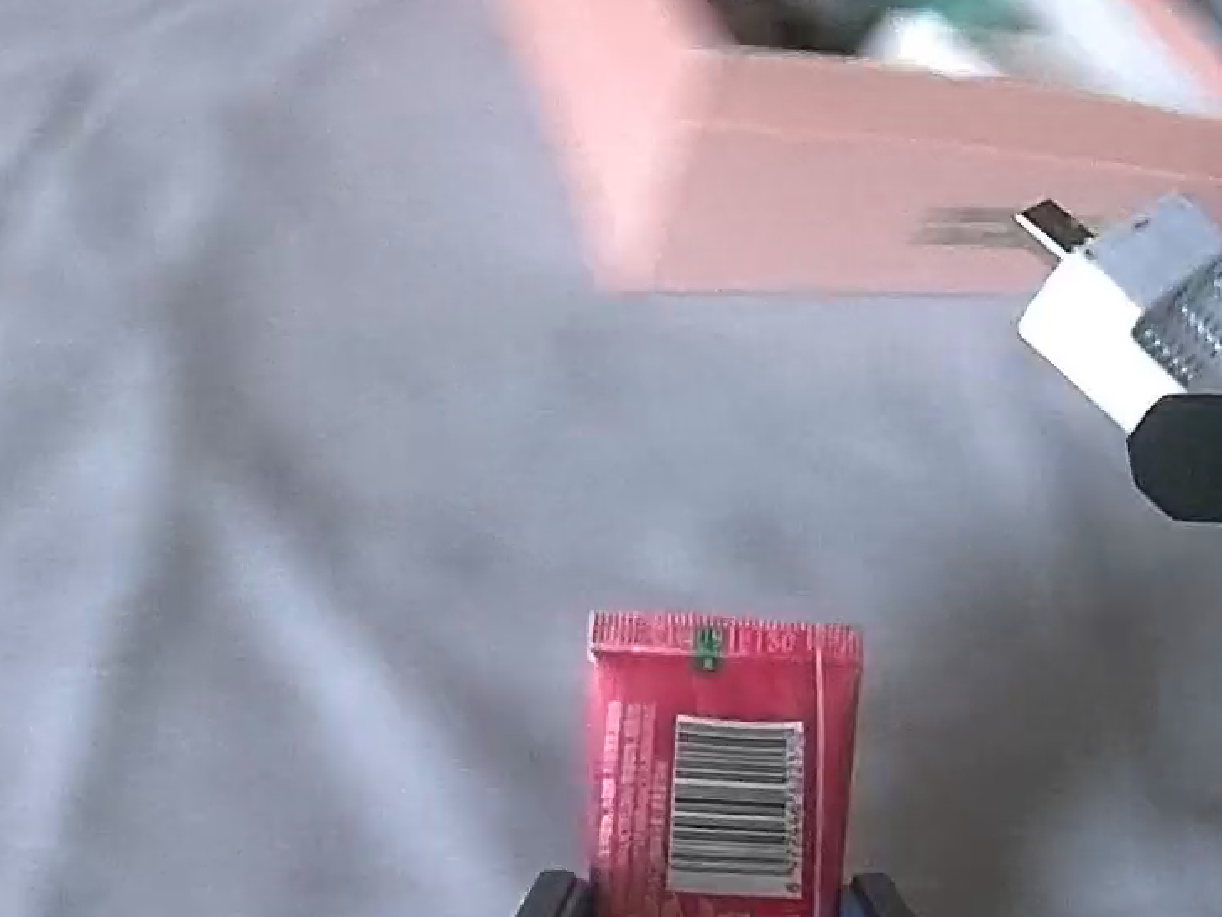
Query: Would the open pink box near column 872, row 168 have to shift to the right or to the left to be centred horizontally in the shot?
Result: left
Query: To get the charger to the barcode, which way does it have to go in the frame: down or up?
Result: down
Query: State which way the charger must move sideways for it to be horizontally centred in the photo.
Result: left
